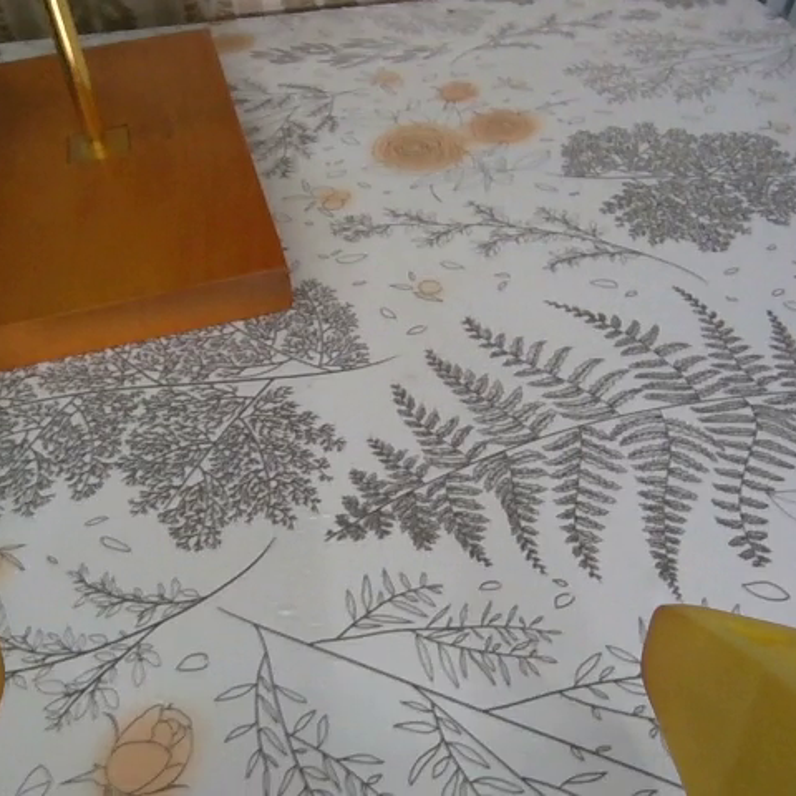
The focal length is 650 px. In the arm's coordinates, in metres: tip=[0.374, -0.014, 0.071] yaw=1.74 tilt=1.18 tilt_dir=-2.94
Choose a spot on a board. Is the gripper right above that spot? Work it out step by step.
Board: pixel (95, 191)
Going straight down, the gripper lands at: (341, 748)
Error right in the picture: about -0.086 m
Error up in the picture: about 0.187 m
Picture right, in the arm's axes = (cos(yaw), sin(yaw)) = (cos(1.74), sin(1.74)) = (-0.168, 0.986)
Picture up, in the arm's axes = (-sin(yaw), cos(yaw)) = (-0.986, -0.168)
Move = error right * picture right + error up * picture up = -0.086 * (-0.168, 0.986) + 0.187 * (-0.986, -0.168) = (-0.170, -0.116) m
Target = tip + move = (0.374, -0.014) + (-0.170, -0.116) = (0.204, -0.130) m
Distance to move = sqrt((-0.170)^2 + (-0.116)^2) = 0.206 m
Lined up (within 0.02 m)? 0.206 >= 0.02, so no
